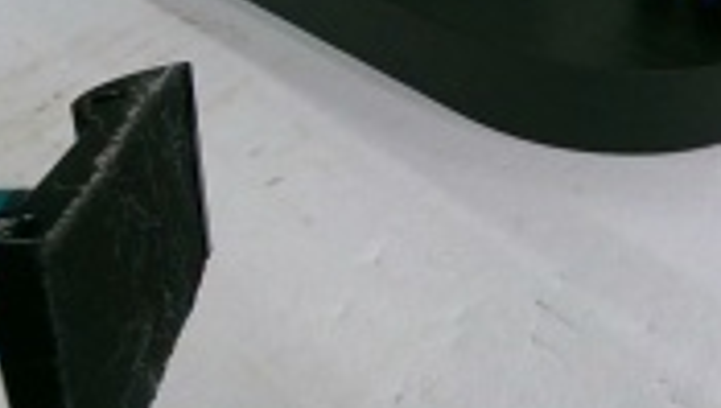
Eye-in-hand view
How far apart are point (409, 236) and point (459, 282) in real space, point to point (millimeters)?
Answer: 21 millimeters
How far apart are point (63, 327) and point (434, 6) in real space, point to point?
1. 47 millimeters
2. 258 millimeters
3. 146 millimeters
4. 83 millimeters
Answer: 2
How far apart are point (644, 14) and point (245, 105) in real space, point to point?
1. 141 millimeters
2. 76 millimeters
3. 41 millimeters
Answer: 1
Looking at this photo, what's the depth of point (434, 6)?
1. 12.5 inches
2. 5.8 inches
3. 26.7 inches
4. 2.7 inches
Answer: 1
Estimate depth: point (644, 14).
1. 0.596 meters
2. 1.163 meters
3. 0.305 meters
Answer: 3
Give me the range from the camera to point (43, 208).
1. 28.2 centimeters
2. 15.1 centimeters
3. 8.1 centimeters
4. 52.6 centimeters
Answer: 3
